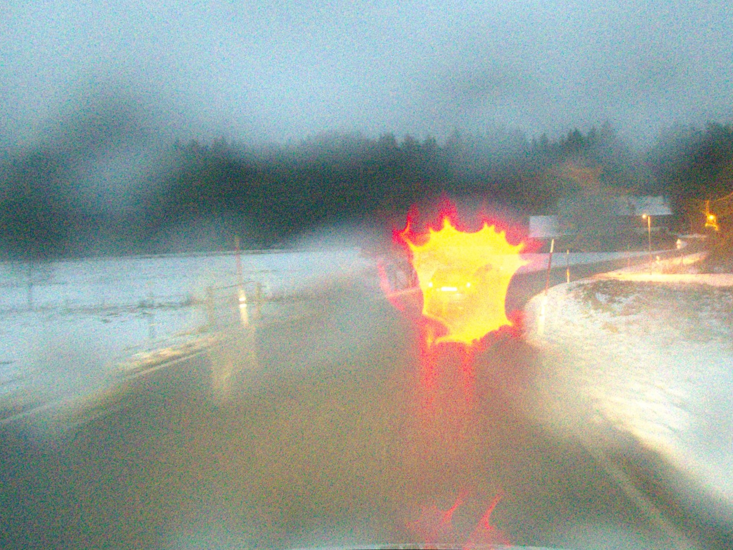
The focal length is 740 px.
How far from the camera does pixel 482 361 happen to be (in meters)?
12.9

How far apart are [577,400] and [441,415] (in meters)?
2.42

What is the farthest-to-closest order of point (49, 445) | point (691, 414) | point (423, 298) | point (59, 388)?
point (423, 298) → point (59, 388) → point (691, 414) → point (49, 445)

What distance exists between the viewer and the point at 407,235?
68.0 m

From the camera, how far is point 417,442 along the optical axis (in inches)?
270

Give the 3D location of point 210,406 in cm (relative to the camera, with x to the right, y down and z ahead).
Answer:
(-173, 139, 834)

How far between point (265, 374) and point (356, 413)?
3177 mm

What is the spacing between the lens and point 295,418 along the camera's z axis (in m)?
7.73

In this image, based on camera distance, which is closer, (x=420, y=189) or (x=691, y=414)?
(x=691, y=414)

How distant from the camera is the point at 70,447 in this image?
655 centimetres

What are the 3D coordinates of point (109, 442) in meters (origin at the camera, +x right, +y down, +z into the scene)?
(-2.26, 1.40, 6.63)

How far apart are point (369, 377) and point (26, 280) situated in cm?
7156

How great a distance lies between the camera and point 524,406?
339 inches

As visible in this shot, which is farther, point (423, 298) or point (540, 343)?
point (423, 298)

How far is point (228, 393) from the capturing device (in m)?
9.11

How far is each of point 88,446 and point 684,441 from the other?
5.29 m

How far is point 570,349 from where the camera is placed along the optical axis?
47.1ft

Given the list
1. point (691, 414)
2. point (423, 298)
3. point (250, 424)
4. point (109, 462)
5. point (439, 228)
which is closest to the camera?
point (109, 462)

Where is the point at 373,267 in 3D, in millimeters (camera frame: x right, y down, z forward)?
(635, -676, 67773)

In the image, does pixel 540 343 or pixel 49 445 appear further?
pixel 540 343

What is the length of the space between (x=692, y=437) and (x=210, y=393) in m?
5.48

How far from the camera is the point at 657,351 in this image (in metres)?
13.7

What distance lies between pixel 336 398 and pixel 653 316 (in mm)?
13877
